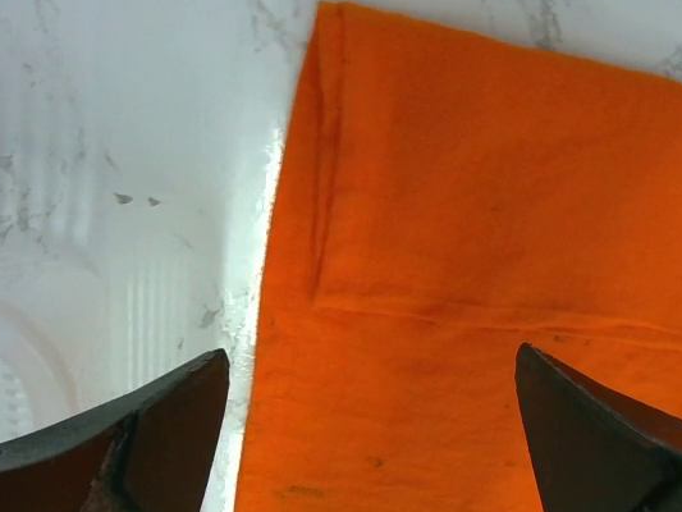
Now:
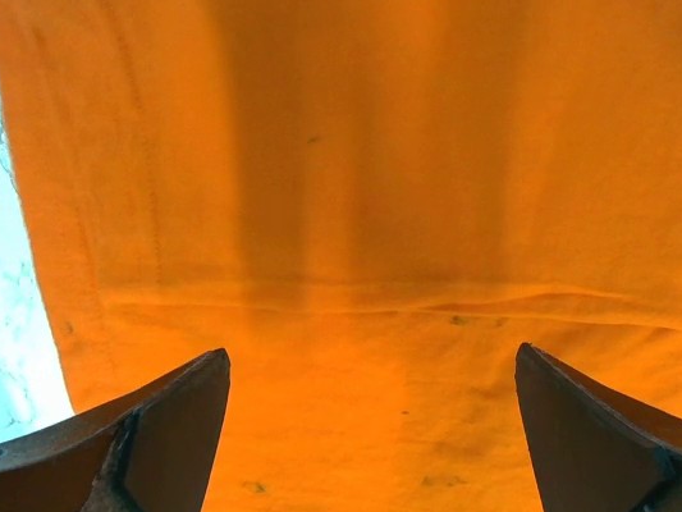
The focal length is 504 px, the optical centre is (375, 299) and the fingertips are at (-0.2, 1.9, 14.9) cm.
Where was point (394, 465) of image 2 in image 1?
[489, 448]
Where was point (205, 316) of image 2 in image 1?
[380, 322]
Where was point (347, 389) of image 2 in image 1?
[469, 385]
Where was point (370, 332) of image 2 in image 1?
[496, 343]
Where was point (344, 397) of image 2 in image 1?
[465, 391]
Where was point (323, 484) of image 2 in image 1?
[429, 462]
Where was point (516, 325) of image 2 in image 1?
[598, 345]
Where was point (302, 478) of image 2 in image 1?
[414, 456]
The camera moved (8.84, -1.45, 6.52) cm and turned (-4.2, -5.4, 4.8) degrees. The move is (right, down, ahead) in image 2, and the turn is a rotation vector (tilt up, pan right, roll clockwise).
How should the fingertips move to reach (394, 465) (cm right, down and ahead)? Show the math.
Same point in image 1: (489, 448)
Lens distortion: small
Corrected for the turn = (489, 448) rotated by (4.2, 5.4, -4.8) degrees = (548, 400)
Disparity in x = 548 - 394 = 154 px
Pixels from centre = 548 - 375 = 173 px
Depth = (focal length * move right - pixels from centre * move ahead) / disparity = (504 * 8.84 - 173 * 6.52) / 154 = (4455.36 - 1127.96) / 154 = 3327.4 / 154 = 21.6 cm
Right of the camera = (x - centre x) * depth / focal length = (394 - 375) * 21.6 / 504 = 0.8 cm
Down from the camera = (y - centre y) * depth / focal length = (465 - 299) * 21.6 / 504 = 7.1 cm
Offset = (right, down, depth) - fingertips = (0.8, 7.1, 21.6) - (-0.2, 1.9, 14.9) = (1.0, 5.2, 6.7) cm
Would the fingertips close on that exact spot? no
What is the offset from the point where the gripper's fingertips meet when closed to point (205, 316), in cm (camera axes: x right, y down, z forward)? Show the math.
Same point in image 1: (380, 322)
Lens distortion: small
Corrected for the turn = (380, 322) rotated by (4.2, 5.4, -4.8) degrees = (428, 283)
Disparity in x = 428 - 205 = 223 px
Pixels from centre = 428 - 375 = 53 px
Depth = (focal length * move right - pixels from centre * move ahead) / disparity = (504 * 8.84 - 53 * 6.52) / 223 = (4455.36 - 345.56) / 223 = 4109.8 / 223 = 18.4 cm
Right of the camera = (x - centre x) * depth / focal length = (205 - 375) * 18.4 / 504 = -6.2 cm
Down from the camera = (y - centre y) * depth / focal length = (316 - 299) * 18.4 / 504 = 0.6 cm
Offset = (right, down, depth) - fingertips = (-6.2, 0.6, 18.4) - (-0.2, 1.9, 14.9) = (-6.0, -1.3, 3.5) cm
Would the fingertips close on that exact spot? no
